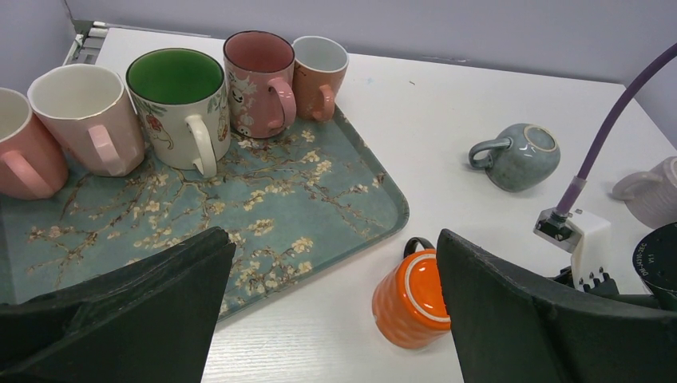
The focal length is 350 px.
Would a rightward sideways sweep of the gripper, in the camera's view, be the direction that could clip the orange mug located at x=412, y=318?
yes
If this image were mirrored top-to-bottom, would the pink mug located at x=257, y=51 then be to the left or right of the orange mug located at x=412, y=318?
left
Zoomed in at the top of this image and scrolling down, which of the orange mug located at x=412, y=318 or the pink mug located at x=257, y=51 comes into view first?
the pink mug
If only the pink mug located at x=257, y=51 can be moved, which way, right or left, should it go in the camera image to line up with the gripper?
right
